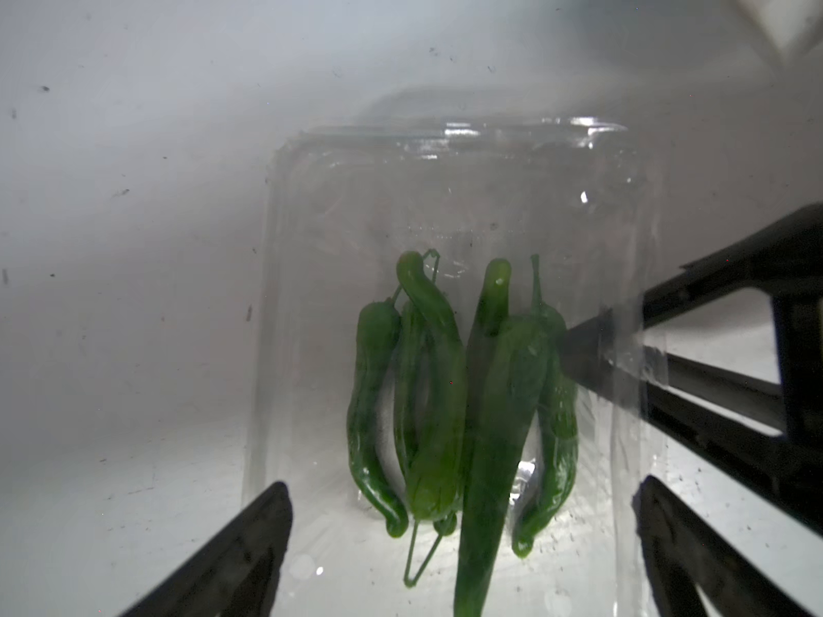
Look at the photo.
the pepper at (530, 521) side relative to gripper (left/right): right
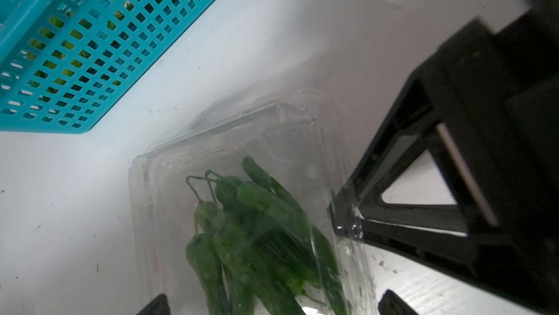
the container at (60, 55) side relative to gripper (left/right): left
